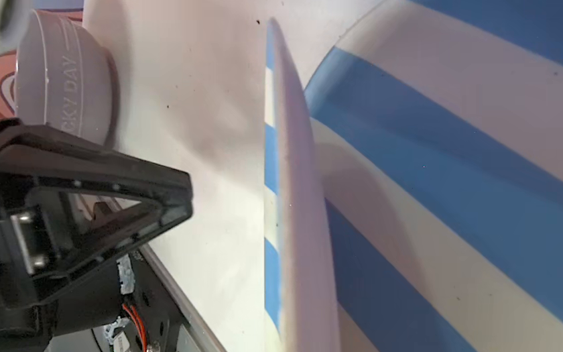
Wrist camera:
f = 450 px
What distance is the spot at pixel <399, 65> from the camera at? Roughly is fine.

around 18 centimeters

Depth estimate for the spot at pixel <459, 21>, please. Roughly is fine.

around 16 centimeters

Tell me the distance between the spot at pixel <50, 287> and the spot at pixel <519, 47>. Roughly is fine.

around 21 centimeters

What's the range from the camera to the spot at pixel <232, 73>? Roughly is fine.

around 29 centimeters

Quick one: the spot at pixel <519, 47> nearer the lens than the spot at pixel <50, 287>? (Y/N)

Y

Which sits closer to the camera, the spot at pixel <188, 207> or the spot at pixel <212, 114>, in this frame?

the spot at pixel <188, 207>

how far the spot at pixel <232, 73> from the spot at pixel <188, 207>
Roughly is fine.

around 10 centimeters

